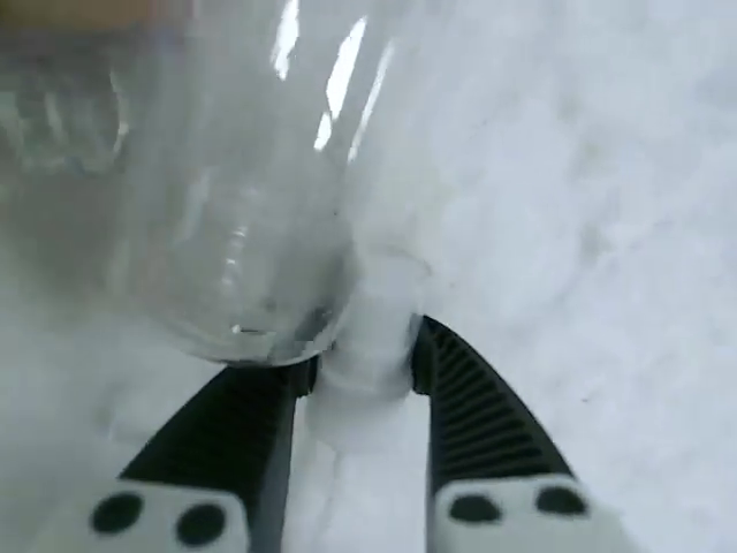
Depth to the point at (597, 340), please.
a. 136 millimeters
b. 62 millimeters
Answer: a
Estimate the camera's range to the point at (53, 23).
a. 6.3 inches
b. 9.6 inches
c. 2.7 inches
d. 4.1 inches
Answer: d
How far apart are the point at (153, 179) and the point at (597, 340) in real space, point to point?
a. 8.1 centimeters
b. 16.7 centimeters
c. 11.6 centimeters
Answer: c
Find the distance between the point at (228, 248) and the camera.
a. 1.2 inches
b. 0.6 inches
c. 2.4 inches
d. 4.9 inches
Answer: d
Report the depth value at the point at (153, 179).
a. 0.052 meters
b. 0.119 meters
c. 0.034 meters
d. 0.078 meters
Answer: b
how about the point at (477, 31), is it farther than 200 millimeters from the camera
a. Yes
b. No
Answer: b
